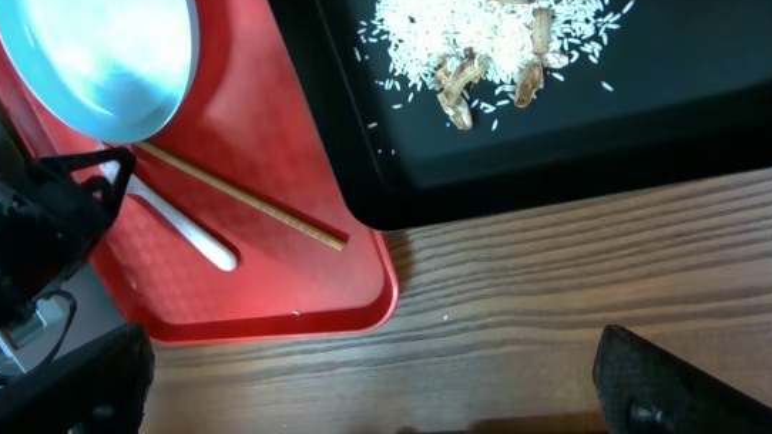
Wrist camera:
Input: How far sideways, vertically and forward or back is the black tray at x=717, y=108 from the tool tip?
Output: Right by 0.176 metres; up by 0.005 metres; forward by 0.158 metres
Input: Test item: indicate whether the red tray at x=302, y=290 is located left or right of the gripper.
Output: Left
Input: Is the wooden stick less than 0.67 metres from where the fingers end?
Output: Yep
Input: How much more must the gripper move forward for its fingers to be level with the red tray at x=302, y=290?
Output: ~0.231 metres
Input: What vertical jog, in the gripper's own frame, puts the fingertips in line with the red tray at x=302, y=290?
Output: Down by 0.169 metres
